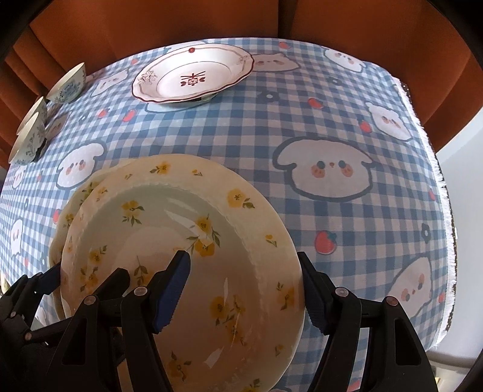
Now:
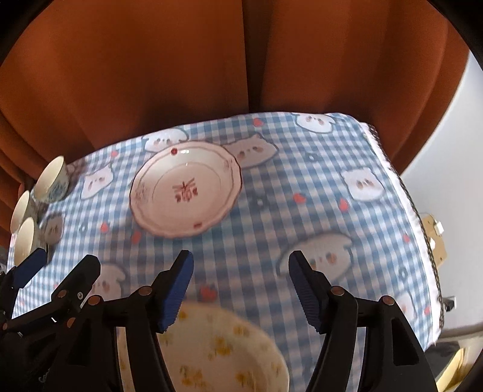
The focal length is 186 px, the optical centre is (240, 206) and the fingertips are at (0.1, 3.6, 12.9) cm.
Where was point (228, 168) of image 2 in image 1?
[241, 61]
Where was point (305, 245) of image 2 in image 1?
[315, 144]
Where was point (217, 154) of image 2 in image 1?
[234, 52]
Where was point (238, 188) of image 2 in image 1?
[246, 71]
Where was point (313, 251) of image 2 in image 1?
[323, 153]
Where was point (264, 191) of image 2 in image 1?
[277, 90]
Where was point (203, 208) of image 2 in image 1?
[206, 87]
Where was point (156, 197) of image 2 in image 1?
[162, 82]
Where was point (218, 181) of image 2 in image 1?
[227, 71]
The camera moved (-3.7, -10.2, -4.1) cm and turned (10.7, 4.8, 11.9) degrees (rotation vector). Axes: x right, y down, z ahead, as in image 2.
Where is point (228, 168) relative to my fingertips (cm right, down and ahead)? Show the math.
Same point in image 1: (241, 61)
Lens distortion: too large to triangulate
Depth by eye ~ 28.0 cm
Right of the camera = (x - centre x) * depth / focal length = (228 - 240) * 28.0 / 186 = -1.8 cm
Down from the camera = (y - centre y) * depth / focal length = (168 - 206) * 28.0 / 186 = -5.7 cm
Offset = (right, down, depth) - fingertips = (-1.8, -5.7, 28.0) - (0.1, 3.6, 12.9) = (-1.9, -9.3, 15.1) cm
If I closed now, would that point be between the fingertips? no
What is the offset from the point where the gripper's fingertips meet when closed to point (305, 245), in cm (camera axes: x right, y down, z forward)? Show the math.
Same point in image 1: (315, 144)
Lens distortion: too large to triangulate
Depth by eye ~ 24.5 cm
Right of the camera ~ 9.2 cm
Down from the camera ~ 5.5 cm
Offset = (right, down, depth) - fingertips = (9.2, 5.5, 24.5) - (0.1, 3.6, 12.9) = (9.1, 1.9, 11.6) cm
If I closed now, would that point be between the fingertips? no
